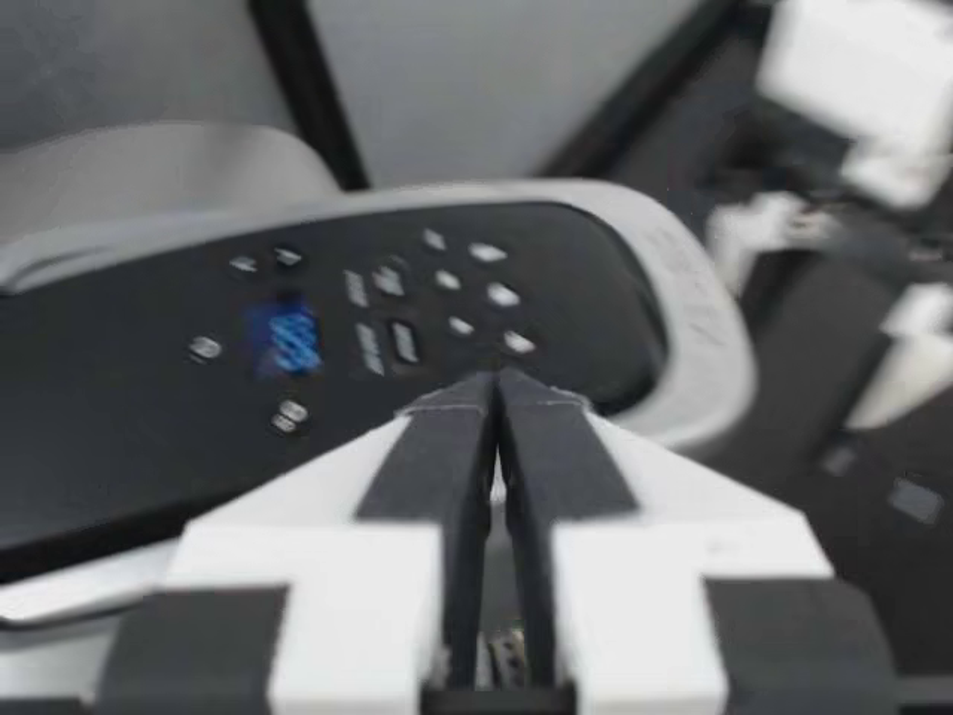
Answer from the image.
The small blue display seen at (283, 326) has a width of 2 cm.
